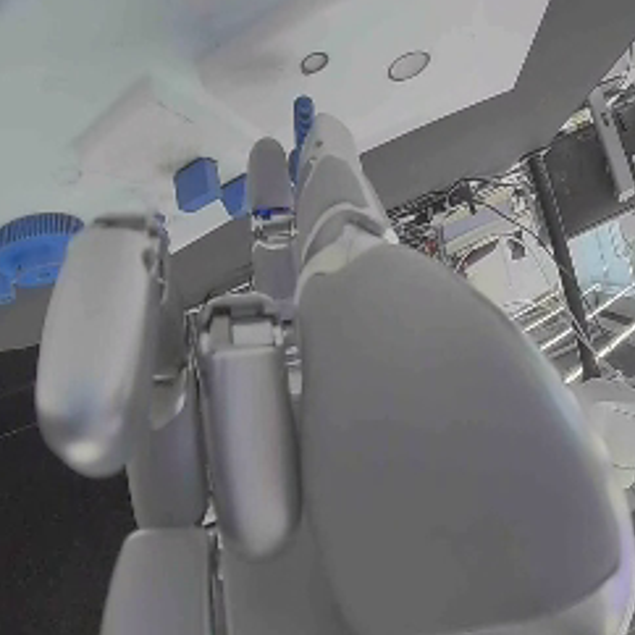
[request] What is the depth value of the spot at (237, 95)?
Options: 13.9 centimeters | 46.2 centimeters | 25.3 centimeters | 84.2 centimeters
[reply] 13.9 centimeters
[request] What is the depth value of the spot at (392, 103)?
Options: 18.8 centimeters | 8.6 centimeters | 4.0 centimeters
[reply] 18.8 centimeters
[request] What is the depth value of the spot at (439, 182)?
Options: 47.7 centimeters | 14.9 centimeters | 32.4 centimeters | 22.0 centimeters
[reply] 47.7 centimeters
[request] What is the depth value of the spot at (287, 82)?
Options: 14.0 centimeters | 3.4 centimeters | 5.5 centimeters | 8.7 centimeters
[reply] 14.0 centimeters
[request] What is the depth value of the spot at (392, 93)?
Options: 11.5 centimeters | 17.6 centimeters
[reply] 17.6 centimeters
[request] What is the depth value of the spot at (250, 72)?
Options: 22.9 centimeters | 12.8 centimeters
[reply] 12.8 centimeters
